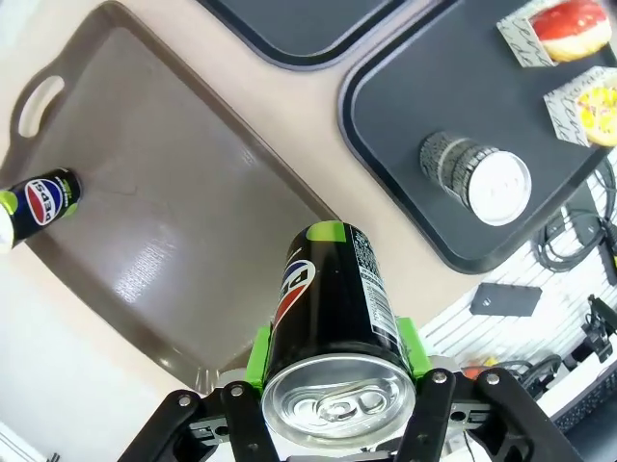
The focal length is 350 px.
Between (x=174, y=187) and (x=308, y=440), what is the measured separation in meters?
0.281

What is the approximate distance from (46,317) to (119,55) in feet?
1.221

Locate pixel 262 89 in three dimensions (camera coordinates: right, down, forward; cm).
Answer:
(-4.1, -13.2, 29.4)

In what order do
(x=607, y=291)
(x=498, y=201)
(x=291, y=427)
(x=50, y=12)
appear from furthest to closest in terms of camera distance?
(x=607, y=291), (x=50, y=12), (x=498, y=201), (x=291, y=427)

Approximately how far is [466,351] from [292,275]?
1.957 ft

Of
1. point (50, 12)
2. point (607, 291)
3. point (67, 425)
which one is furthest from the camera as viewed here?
point (607, 291)

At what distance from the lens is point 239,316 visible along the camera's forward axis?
38.9 cm

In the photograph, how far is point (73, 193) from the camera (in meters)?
0.302

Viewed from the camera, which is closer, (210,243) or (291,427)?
(291,427)

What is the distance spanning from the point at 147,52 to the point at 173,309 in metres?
0.282

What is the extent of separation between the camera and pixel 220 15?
0.259 meters

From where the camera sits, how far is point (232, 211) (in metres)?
0.338

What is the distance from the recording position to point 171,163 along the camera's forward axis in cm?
31.6

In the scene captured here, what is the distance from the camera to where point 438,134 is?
296 mm

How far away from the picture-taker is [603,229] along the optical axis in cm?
50.6

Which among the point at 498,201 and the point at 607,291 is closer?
the point at 498,201

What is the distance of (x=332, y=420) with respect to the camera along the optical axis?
0.350ft

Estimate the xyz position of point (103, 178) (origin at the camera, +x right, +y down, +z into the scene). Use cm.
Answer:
(-21.3, -6.0, 31.9)

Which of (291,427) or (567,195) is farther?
(567,195)

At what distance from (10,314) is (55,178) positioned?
31.1 cm

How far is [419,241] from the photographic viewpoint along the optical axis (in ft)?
1.170

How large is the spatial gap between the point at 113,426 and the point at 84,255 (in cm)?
37.3

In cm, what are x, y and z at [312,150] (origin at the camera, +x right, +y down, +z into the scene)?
(0.4, -7.9, 31.8)
